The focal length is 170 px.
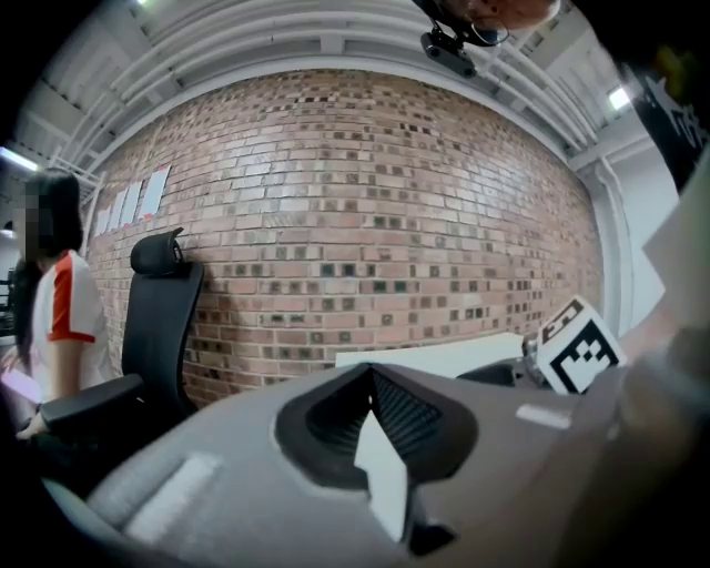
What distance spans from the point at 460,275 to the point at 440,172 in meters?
0.455

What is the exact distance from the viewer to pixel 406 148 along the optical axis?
0.595m

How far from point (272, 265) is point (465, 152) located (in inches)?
40.41

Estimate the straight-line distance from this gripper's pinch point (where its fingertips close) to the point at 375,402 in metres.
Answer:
0.031

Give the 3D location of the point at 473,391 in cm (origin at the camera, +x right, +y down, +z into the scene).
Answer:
(5.2, 5.0, 5.9)

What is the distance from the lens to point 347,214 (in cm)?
56.2

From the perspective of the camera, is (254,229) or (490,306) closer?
(254,229)

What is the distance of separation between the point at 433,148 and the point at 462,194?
259mm

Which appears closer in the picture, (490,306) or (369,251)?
(369,251)

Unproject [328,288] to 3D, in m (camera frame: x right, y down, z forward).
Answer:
(-0.101, 0.028, 0.547)

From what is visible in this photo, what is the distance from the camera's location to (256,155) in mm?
525

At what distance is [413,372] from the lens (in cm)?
9.0

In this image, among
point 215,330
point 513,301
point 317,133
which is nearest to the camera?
point 215,330

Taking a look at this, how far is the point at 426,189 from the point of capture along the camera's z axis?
0.598 metres

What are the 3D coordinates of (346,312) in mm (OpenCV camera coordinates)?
(-43, 107, 550)

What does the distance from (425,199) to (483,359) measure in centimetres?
60.9

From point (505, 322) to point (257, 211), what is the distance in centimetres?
114.8

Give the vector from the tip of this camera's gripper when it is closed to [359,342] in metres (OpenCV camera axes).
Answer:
(-0.006, 0.159, 0.441)

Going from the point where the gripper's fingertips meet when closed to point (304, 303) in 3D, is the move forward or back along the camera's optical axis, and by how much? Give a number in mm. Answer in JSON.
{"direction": "forward", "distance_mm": 425}

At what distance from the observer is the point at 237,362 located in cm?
49.1

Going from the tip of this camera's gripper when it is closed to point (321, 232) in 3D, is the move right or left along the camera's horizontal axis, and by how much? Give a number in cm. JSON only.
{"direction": "left", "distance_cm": 13.9}

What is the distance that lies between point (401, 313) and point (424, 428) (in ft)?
1.752

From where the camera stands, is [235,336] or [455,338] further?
[455,338]

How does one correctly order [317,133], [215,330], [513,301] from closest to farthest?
[215,330]
[317,133]
[513,301]

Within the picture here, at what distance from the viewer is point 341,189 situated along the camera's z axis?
1.844 ft

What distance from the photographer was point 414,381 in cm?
7.7

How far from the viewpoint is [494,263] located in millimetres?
623
